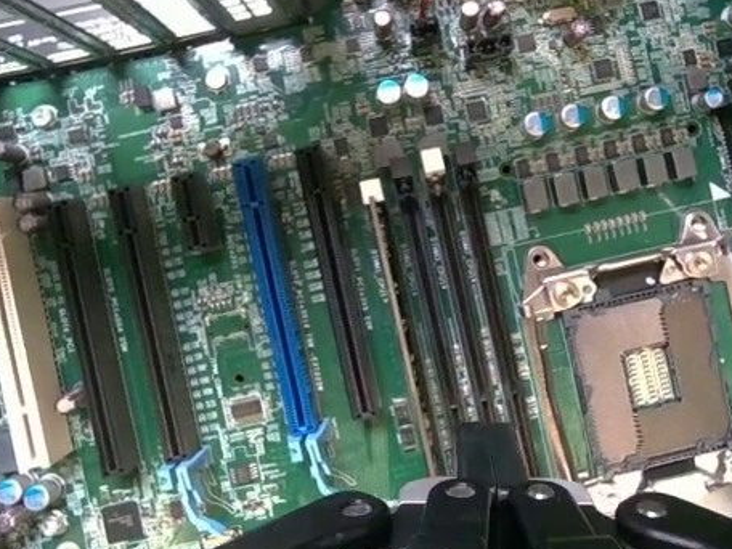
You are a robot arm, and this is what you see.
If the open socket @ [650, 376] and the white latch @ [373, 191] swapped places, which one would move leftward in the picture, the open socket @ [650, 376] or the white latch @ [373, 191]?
the open socket
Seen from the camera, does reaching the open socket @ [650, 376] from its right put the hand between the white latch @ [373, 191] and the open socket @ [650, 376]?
no
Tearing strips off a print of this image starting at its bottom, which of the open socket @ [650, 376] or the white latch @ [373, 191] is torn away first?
the open socket
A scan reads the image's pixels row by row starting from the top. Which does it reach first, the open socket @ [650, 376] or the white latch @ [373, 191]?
the white latch
